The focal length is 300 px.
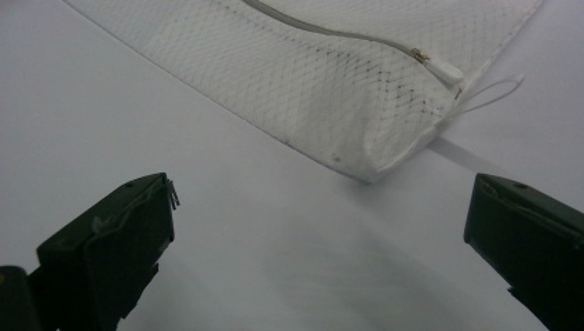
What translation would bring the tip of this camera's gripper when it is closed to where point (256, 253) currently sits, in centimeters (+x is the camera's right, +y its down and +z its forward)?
(-2.5, 3.4, 2.7)

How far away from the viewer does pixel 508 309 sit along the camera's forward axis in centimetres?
12.3

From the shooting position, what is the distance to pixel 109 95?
0.192 meters

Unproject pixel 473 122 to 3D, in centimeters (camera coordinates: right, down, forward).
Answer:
(10.3, -2.4, 16.8)

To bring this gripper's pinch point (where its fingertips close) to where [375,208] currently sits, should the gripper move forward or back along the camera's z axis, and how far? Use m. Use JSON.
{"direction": "forward", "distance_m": 0.034}

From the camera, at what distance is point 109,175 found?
0.533ft

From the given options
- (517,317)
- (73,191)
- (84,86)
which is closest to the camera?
(517,317)

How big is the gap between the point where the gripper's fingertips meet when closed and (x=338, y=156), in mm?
49

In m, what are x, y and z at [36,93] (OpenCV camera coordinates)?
(-0.168, -0.047, 0.196)

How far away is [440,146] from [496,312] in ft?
0.265

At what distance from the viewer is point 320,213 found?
0.147 meters

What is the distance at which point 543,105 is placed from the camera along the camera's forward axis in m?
0.172

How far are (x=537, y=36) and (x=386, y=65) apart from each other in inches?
4.67

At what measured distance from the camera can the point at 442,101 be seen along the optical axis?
16.5 centimetres

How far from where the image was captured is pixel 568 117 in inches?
6.54

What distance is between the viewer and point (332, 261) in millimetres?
136

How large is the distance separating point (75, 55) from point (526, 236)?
0.272 m

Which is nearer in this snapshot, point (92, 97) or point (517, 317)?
point (517, 317)

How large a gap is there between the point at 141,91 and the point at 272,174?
10.8cm

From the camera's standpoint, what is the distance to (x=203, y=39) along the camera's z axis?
21.4 centimetres

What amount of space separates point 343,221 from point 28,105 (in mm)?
210

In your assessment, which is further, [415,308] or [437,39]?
[437,39]

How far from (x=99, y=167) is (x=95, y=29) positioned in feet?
0.425

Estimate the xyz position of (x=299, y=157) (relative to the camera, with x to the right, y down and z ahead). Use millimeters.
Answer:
(4, -4, 163)

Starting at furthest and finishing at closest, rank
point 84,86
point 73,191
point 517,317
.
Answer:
1. point 84,86
2. point 73,191
3. point 517,317

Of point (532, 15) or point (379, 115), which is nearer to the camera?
point (379, 115)

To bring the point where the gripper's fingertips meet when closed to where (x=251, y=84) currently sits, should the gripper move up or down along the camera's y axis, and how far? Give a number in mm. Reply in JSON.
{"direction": "up", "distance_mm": 57}
